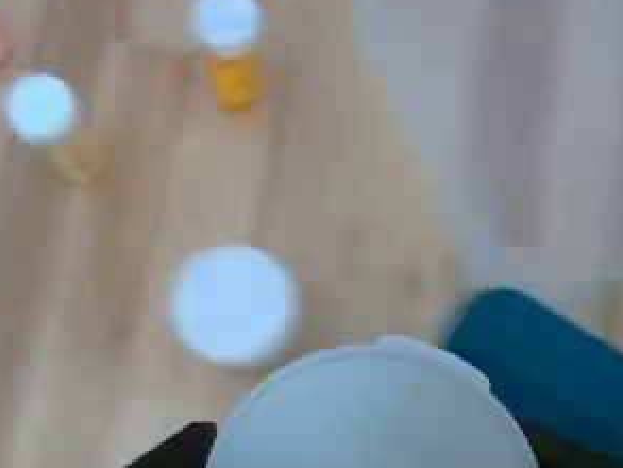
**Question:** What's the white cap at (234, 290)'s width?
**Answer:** 1.9 in

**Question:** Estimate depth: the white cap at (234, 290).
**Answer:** 9.9 in

